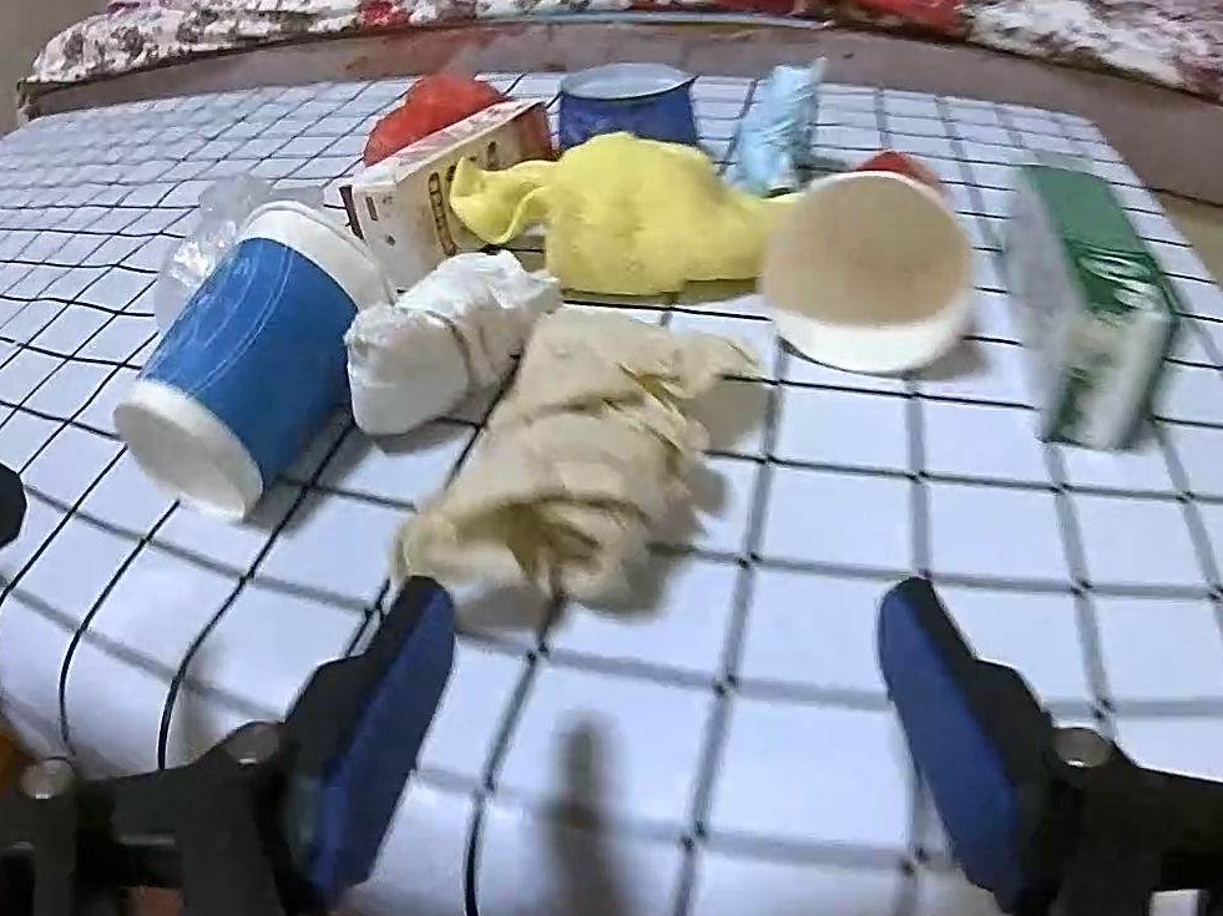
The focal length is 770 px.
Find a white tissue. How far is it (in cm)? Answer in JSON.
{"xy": [450, 339], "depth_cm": 22.8}
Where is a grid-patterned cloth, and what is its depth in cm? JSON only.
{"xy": [678, 800], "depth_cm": 14.5}
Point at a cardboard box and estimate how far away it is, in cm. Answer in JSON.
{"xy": [402, 216], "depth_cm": 28.4}
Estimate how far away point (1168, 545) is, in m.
0.187
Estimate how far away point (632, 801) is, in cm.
14.5
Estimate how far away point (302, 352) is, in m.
0.207
